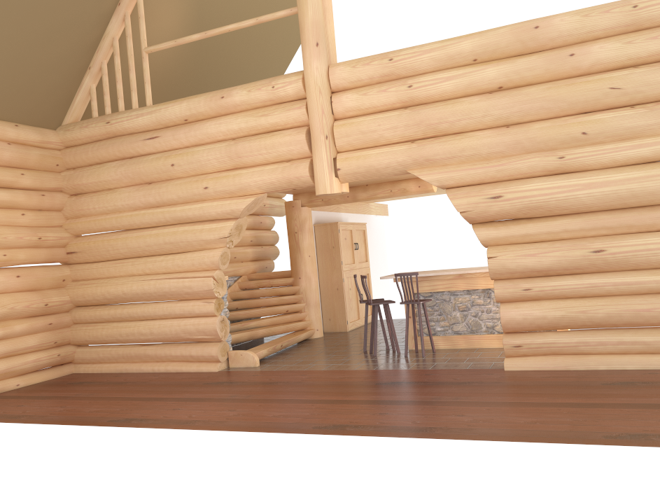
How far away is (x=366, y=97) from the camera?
891 cm

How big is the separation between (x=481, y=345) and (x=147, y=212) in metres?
5.95

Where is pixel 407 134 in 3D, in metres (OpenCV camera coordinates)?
(1.08, -1.58, 8.68)

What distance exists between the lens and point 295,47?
15840 millimetres

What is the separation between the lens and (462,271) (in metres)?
9.90

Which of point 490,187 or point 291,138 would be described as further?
point 291,138

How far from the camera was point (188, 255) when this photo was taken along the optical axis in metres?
10.3

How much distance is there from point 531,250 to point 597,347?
56.6 inches

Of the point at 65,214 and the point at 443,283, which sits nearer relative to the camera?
the point at 443,283

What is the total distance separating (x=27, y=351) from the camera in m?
10.3

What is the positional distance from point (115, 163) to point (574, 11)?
7.50 metres

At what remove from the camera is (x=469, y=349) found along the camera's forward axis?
9967 mm

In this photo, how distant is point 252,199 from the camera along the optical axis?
964cm

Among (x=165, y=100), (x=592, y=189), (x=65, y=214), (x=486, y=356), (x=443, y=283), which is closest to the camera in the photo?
(x=592, y=189)

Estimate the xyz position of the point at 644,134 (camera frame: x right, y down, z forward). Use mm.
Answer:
(3799, -1358, 7552)

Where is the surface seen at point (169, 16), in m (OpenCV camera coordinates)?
(-3.04, -4.38, 11.80)

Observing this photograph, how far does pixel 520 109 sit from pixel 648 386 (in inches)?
145

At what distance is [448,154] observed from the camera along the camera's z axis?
842 cm

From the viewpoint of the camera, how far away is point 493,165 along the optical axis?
26.9ft

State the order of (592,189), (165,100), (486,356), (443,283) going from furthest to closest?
(165,100) > (443,283) > (486,356) > (592,189)

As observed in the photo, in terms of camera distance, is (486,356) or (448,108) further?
(486,356)

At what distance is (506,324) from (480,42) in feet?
12.2

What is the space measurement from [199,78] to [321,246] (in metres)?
4.55
